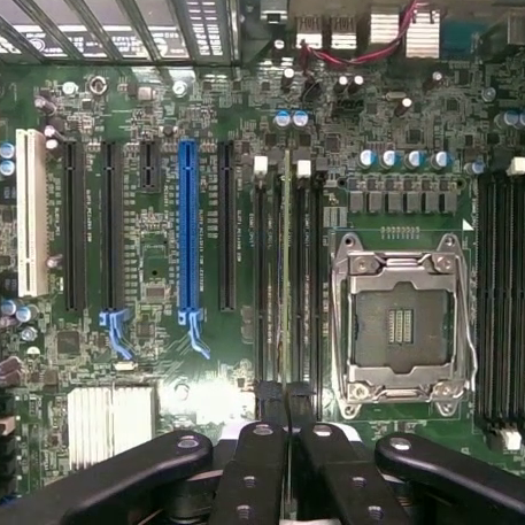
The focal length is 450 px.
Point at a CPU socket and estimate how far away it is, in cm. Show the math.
Location: (399, 326)
Edges: (399, 251), (405, 401)
Apparent size = √((405 - 399)² + (401 - 251)²) = 150 px
True size ≈ 8.3 cm
Depth = focal length × true size / apparent size = 450 × 8.3 / 150 = 24.9 cm
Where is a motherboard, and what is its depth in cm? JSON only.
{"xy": [210, 238], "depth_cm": 24.7}
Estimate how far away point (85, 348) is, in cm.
24.7
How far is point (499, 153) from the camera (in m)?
0.248
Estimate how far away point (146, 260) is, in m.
0.246
